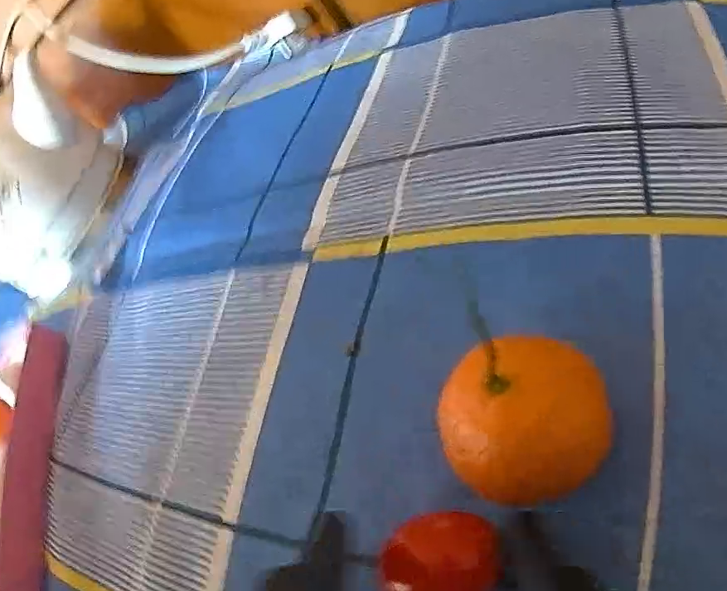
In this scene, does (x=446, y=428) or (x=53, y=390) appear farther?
(x=53, y=390)

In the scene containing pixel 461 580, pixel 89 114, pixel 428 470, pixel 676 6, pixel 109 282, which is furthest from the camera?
pixel 89 114

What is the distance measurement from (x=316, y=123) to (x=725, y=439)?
0.802ft

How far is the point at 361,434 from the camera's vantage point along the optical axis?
0.153 m

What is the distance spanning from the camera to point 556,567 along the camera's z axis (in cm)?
8.4

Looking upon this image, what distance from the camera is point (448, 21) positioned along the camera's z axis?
271mm

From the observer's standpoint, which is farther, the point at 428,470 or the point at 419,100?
the point at 419,100

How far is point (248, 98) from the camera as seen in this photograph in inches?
13.59

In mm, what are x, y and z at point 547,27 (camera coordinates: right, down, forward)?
(87, -142, 225)

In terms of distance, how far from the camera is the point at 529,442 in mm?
100

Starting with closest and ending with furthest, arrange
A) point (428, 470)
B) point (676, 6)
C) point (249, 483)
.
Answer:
point (428, 470) < point (249, 483) < point (676, 6)

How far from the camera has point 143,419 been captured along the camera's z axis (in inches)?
8.37

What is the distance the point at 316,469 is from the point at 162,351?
114 millimetres

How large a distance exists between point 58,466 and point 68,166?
232 millimetres

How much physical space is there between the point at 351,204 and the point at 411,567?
15.2cm

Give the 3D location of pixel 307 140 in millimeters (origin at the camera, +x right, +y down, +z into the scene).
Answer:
(-31, -84, 265)

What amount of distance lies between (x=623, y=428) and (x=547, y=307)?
0.044 m

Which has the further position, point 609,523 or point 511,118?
point 511,118

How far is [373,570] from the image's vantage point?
0.416ft

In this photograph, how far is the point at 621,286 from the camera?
136mm

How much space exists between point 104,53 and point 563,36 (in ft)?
1.013

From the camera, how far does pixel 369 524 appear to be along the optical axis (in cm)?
13.6

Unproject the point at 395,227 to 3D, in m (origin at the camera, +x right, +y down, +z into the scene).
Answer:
(0.012, -0.026, 0.195)
